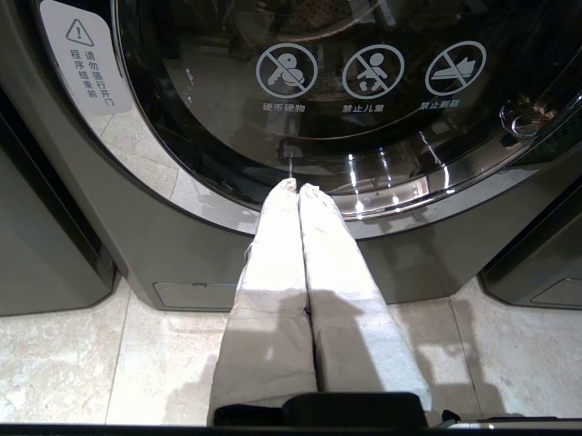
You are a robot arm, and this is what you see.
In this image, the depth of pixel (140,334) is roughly 76 cm.
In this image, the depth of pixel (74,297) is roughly 70 cm.
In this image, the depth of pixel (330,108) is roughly 38 cm.
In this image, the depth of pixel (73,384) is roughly 70 cm.
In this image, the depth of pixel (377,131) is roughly 41 cm.
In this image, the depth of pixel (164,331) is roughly 76 cm.
